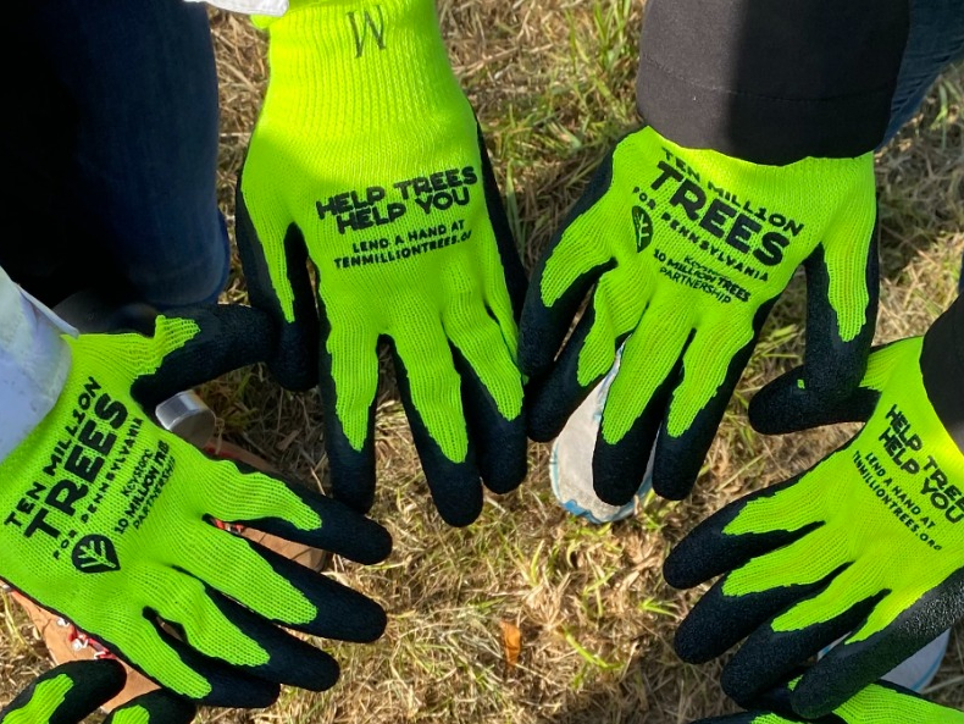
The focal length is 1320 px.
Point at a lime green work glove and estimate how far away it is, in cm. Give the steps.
Location: (161, 525)
Edges: (49, 414), (332, 680)
Apparent size = √((332 - 49)² + (680 - 414)²) = 388 px
True size ≈ 20.4 cm
Depth = focal length × true size / apparent size = 1320 × 20.4 / 388 = 69.4 cm
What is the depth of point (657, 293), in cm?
74.3
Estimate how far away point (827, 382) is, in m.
0.715
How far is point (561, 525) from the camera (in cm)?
98.7
